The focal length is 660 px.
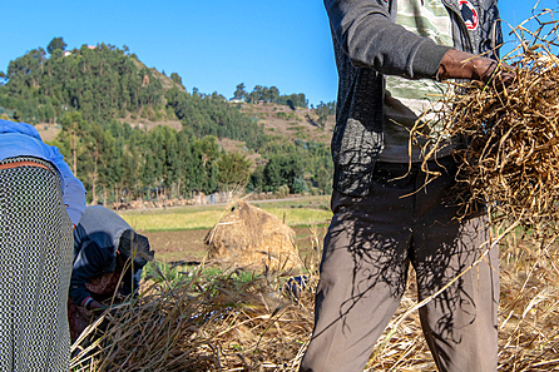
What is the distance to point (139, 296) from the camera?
426 centimetres

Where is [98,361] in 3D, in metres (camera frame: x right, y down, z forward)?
(-0.90, 0.90, 3.73)

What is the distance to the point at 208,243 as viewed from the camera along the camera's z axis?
8785 mm

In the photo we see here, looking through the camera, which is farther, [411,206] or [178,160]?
[178,160]

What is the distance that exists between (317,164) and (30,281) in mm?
67840

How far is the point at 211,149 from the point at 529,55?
4938 centimetres

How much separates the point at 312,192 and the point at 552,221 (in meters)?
48.4

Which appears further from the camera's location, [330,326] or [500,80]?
[330,326]

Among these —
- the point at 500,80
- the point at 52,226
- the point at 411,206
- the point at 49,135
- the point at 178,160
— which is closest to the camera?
the point at 500,80

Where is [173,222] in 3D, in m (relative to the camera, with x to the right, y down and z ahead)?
(-2.81, 1.00, 19.60)

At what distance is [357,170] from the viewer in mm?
1891

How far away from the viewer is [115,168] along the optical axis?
4492 cm

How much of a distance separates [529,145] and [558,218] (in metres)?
0.24

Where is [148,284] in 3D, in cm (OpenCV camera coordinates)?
(-82, 64, 463)

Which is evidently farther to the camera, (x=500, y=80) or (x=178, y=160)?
(x=178, y=160)

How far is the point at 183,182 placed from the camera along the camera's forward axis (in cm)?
4575

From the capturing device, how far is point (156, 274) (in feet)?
17.1

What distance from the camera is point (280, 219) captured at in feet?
33.2

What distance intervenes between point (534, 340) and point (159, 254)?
362 inches

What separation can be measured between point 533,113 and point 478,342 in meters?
0.74

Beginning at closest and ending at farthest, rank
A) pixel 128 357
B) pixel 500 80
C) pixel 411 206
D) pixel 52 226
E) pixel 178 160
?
pixel 500 80
pixel 411 206
pixel 52 226
pixel 128 357
pixel 178 160

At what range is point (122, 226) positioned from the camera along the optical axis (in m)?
4.16

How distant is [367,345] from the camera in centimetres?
194
